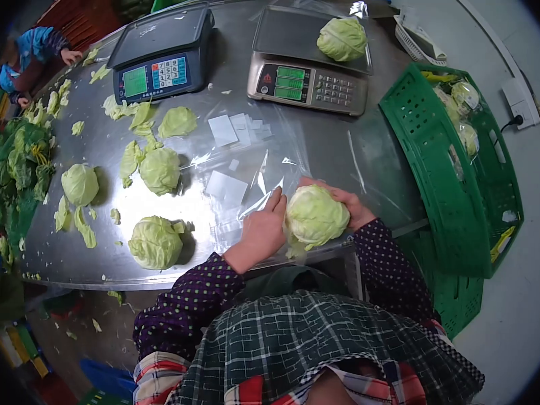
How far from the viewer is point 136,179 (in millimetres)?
509

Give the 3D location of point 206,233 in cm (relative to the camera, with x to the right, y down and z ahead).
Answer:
(-16.7, 8.1, 52.5)

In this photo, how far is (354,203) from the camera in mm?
359

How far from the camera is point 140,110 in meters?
0.518

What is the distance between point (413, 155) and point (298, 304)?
541mm

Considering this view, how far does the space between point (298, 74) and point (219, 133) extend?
10.65 inches

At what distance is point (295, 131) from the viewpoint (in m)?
0.532

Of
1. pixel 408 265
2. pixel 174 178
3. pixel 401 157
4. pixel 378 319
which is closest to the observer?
pixel 378 319

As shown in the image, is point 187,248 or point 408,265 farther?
point 187,248

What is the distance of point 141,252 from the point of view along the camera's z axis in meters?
0.372

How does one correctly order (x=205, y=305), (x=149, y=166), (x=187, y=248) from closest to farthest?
(x=205, y=305) → (x=149, y=166) → (x=187, y=248)

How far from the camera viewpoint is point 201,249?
521 millimetres

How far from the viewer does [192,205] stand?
0.531 m

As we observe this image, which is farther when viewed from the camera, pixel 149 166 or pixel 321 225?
pixel 149 166

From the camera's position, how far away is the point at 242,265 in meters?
0.309

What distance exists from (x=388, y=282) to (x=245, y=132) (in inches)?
19.22

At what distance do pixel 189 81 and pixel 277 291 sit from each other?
0.584 m

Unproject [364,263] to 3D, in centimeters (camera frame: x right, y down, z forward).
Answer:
(19.4, 12.7, 38.6)

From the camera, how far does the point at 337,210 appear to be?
1.118 ft

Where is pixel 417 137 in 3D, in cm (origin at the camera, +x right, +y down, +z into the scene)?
(42.0, -18.4, 46.1)

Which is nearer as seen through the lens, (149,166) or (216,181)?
(149,166)

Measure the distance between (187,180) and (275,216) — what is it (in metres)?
0.271

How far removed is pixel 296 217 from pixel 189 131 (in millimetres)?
384
